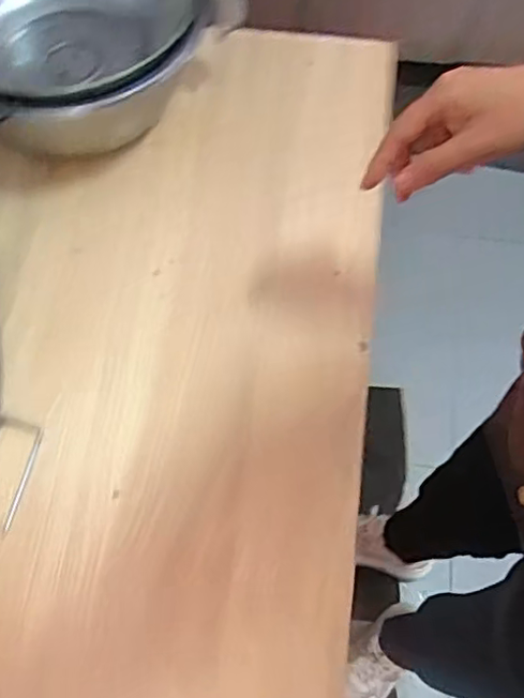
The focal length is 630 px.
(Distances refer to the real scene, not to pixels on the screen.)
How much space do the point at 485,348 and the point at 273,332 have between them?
85.9 centimetres

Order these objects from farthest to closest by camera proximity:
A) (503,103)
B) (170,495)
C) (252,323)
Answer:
1. (252,323)
2. (170,495)
3. (503,103)

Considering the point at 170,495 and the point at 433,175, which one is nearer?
the point at 433,175

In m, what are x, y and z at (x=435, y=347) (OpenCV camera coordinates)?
(0.333, 0.011, 1.369)

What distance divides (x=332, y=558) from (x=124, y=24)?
1.858ft

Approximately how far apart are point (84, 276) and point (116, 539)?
258 mm

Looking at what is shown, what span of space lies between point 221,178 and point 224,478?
324mm

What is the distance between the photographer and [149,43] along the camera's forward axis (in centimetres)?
67.4

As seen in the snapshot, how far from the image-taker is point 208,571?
0.516m

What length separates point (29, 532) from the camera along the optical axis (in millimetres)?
485

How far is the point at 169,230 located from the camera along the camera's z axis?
652 mm

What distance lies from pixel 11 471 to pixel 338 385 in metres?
0.302

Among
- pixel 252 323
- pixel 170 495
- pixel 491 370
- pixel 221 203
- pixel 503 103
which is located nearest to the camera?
pixel 503 103

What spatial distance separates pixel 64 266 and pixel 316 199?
26.6cm

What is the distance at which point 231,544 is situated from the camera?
1.741 ft

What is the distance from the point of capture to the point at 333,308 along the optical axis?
628 mm

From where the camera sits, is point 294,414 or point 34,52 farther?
point 34,52

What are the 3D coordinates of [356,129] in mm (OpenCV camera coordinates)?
(89, -224, 729)

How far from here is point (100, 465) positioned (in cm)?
52.8

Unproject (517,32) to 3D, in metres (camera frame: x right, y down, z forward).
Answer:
(0.559, -0.709, 1.698)

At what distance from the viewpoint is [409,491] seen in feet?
4.244

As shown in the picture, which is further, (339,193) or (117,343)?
(339,193)

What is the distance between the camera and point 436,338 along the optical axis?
4.491 feet
